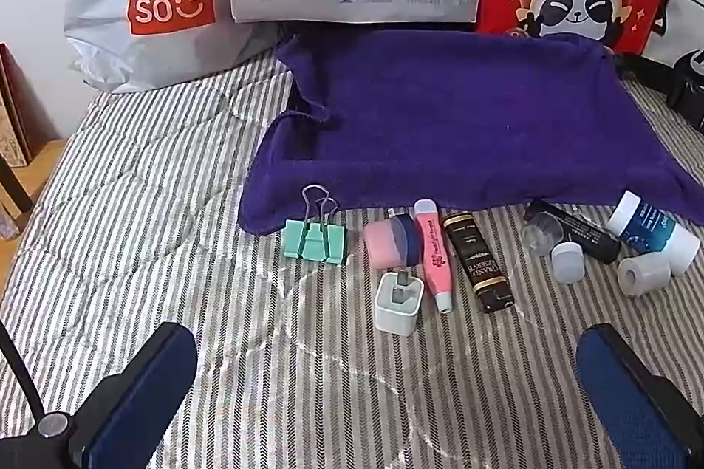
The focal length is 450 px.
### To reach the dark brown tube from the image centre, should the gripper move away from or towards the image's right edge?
towards

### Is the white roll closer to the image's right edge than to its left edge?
yes

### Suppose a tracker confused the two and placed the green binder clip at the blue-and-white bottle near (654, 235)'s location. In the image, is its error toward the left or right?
right

